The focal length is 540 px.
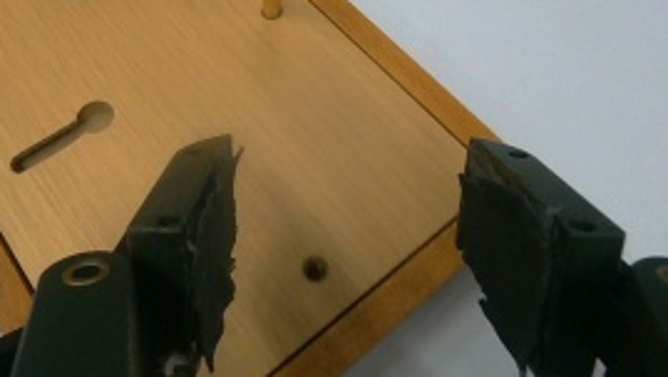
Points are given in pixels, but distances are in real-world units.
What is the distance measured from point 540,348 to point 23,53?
5.70 inches

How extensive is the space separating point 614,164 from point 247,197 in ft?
0.365

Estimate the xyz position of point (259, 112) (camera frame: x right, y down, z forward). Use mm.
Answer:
(-20, -20, 140)

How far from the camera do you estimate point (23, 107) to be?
0.135m

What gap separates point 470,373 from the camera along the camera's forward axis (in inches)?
5.44

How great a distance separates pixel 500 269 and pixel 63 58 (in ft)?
0.411

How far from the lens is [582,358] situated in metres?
0.078

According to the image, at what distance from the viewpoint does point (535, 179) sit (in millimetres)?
83

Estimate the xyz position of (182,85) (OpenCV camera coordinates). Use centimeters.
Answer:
(-4.1, -2.8, 14.2)

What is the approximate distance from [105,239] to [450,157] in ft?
0.279

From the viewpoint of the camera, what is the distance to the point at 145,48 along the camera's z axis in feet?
0.480

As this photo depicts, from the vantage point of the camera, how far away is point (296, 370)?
114mm

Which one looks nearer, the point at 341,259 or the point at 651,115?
the point at 341,259

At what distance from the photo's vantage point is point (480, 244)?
0.095 m

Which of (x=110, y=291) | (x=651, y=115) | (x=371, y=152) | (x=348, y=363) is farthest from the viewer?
(x=651, y=115)

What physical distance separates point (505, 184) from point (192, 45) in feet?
0.324

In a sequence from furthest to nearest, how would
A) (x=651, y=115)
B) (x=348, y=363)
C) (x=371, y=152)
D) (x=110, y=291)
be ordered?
(x=651, y=115)
(x=371, y=152)
(x=348, y=363)
(x=110, y=291)

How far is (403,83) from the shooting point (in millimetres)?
148

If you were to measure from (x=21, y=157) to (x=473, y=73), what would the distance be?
0.136m

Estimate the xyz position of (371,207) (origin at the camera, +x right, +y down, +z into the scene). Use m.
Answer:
(0.009, 0.004, 0.131)

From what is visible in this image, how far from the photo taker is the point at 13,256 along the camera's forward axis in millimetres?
121

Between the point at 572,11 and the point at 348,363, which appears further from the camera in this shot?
the point at 572,11
